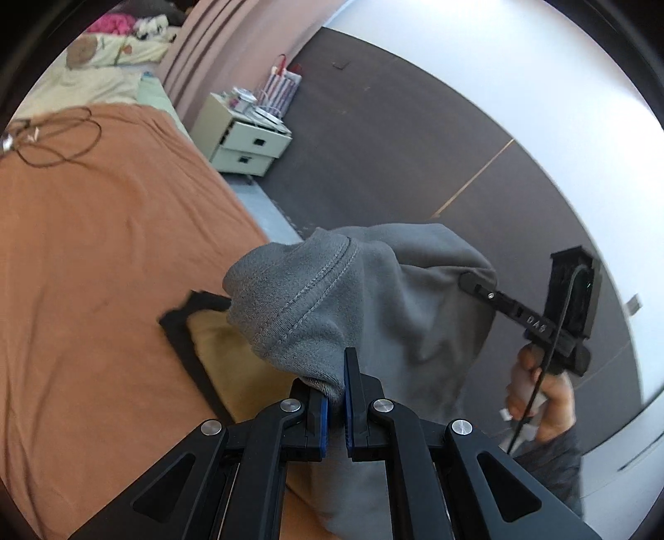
In the real scene, the surface at x=413, y=189 and the surface at x=386, y=449 are separated by 114.2cm, point to point.
In the real scene, the surface at x=408, y=115 and the surface at x=491, y=430 are separated by 169.9cm, point to point.
In the real scene, the surface at x=395, y=465 and the surface at x=390, y=90 are separated by 136.7cm, point to point.
The surface at x=413, y=189 sits 104.2cm from the camera.
The distance from the camera to the surface at x=491, y=430 is 105.8cm.
Measured from the camera, the surface at x=390, y=90 is 94.7cm away.
Measured from the camera, the surface at x=188, y=366 is 23.9cm away.
By my estimate, the surface at x=408, y=115 is 95.1cm from the camera.
